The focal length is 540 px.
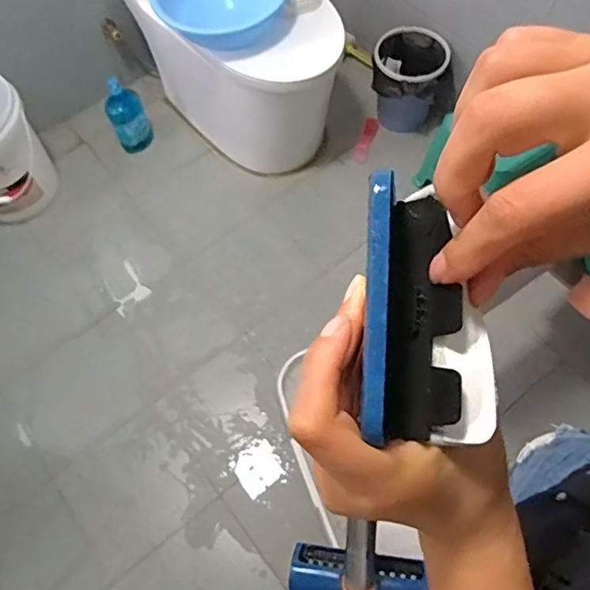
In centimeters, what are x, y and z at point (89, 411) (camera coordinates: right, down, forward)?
(-48.9, 27.8, 129.6)

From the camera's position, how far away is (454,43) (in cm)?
151.2

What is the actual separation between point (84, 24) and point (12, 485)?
121.2 cm

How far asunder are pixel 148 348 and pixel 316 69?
0.779 meters

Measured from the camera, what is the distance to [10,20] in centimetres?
140.3

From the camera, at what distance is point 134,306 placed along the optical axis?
1.441m

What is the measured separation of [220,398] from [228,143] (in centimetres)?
72.7

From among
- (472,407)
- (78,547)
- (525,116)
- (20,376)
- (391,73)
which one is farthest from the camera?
(391,73)

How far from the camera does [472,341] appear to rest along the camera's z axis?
0.727ft

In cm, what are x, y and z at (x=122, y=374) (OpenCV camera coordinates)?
(-41.9, 19.4, 132.6)

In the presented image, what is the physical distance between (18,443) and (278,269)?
0.748 m

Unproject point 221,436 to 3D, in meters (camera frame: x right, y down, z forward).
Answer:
(-0.174, 0.334, 1.282)

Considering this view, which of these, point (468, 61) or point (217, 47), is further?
point (468, 61)

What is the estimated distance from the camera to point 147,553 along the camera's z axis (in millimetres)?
1156

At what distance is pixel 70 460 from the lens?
123.5cm

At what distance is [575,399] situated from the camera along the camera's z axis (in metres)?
1.313

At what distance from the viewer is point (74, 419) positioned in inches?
50.59

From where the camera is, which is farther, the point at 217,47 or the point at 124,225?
the point at 124,225

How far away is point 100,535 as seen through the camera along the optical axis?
117.0 cm

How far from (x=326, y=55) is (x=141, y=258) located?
2.350 ft

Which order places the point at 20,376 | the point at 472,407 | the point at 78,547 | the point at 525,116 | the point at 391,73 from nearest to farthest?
the point at 525,116 < the point at 472,407 < the point at 78,547 < the point at 20,376 < the point at 391,73

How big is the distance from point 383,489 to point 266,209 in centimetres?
137.0
